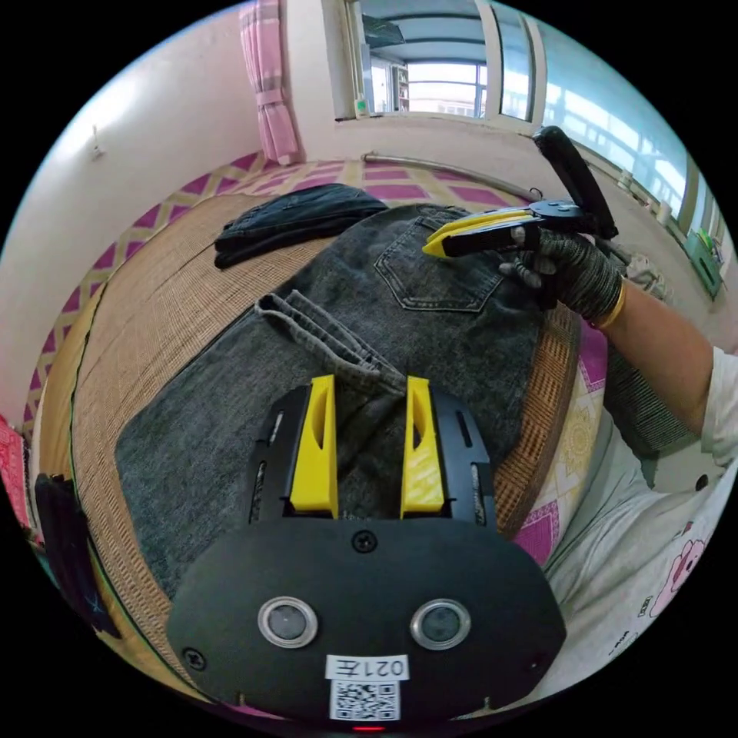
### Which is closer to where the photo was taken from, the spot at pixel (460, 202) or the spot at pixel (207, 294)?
spot at pixel (207, 294)

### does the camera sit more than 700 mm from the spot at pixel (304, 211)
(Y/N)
N

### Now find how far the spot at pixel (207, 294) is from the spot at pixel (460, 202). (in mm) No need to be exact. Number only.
632

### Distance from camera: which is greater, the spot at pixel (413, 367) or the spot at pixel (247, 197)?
spot at pixel (247, 197)

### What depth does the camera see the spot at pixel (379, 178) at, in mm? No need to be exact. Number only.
599

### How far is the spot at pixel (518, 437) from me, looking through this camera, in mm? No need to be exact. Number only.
154

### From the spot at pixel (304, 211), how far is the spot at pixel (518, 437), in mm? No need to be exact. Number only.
476

